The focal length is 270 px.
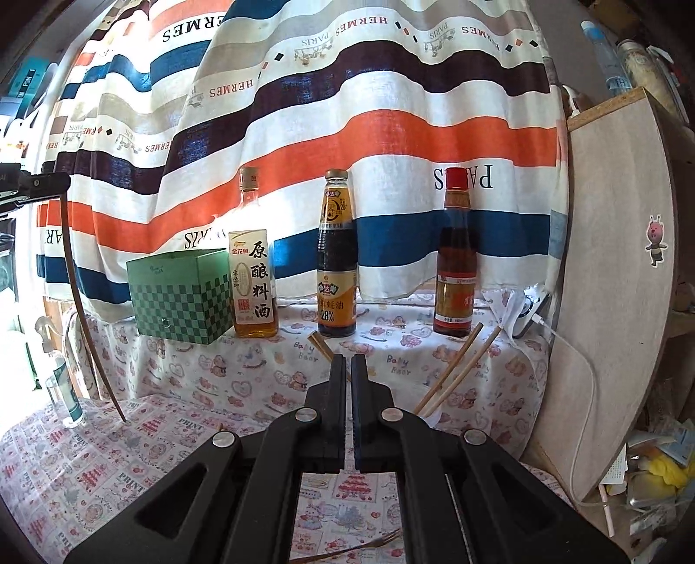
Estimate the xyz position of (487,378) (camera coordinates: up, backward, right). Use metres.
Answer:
(-0.129, -0.346, 0.209)

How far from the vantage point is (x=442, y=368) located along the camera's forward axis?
0.36 m

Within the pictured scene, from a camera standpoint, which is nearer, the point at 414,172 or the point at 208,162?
the point at 414,172

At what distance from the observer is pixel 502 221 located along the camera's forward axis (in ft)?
1.05

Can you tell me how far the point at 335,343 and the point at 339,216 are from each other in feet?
0.59

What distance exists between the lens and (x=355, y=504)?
24.3 centimetres

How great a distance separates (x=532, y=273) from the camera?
35.1 cm

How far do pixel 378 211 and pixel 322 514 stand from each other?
1.229 ft

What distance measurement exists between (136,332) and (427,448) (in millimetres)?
554

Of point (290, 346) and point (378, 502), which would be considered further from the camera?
point (290, 346)

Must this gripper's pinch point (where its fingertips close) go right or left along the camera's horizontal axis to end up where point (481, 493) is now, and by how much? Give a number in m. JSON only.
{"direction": "right", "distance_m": 0.031}

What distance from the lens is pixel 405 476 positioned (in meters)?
0.06

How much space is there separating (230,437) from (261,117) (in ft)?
1.44

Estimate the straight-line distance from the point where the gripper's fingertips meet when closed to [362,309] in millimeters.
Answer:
339

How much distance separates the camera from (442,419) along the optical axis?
0.38 meters

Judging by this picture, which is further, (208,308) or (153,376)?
(153,376)

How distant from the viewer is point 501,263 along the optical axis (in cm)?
33.8

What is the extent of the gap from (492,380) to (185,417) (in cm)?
51.3

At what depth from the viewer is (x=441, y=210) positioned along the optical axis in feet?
1.24

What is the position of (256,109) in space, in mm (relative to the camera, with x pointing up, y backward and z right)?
(302, -343, -150)

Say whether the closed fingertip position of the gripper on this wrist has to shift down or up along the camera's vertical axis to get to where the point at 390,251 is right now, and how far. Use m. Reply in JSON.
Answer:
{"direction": "up", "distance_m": 0.088}

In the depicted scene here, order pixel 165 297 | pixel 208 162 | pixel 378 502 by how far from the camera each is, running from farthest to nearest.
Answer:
pixel 208 162 > pixel 165 297 > pixel 378 502

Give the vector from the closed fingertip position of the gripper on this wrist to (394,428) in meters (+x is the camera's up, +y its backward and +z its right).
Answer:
(-0.004, 0.058, 0.013)

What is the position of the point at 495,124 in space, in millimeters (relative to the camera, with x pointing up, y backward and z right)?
(239, -279, 210)

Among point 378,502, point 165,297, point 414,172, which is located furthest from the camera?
point 165,297

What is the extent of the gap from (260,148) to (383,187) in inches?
8.45

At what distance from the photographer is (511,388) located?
0.35 meters
